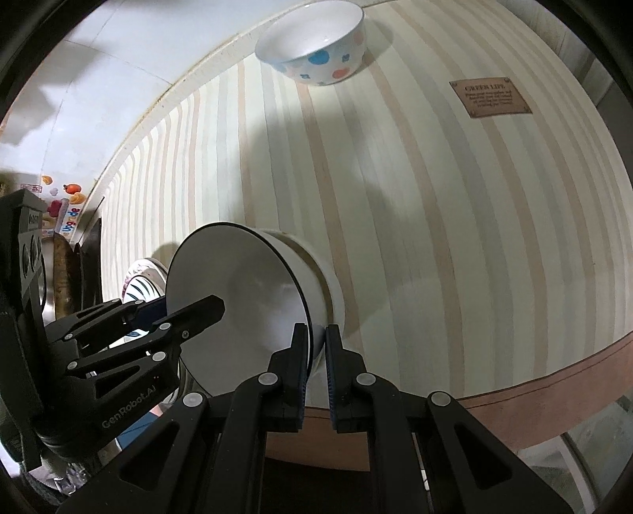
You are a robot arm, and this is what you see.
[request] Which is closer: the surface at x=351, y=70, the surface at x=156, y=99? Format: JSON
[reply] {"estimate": "surface at x=351, y=70"}
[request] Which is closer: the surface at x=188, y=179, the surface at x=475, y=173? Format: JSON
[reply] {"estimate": "surface at x=475, y=173"}
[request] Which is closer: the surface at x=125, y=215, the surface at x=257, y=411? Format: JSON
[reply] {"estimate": "surface at x=257, y=411"}
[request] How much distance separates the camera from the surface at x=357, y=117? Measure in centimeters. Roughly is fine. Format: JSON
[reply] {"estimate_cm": 19}
